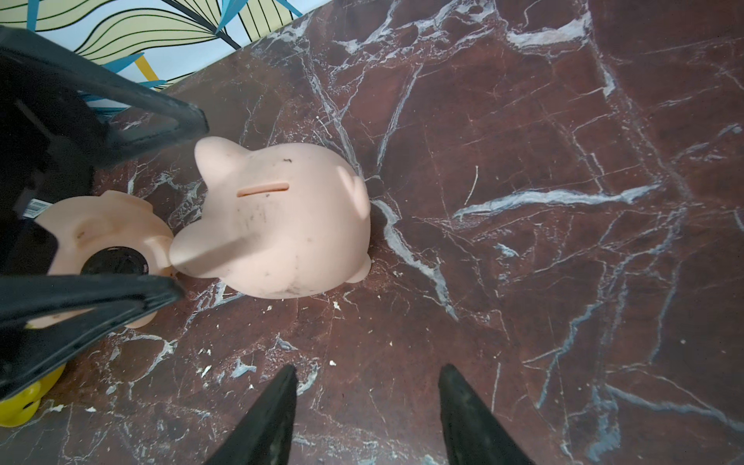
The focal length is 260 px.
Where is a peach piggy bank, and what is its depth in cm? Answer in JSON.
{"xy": [280, 235], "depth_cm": 14.1}
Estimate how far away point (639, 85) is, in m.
0.198
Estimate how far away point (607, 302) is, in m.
0.165
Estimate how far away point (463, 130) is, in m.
0.232
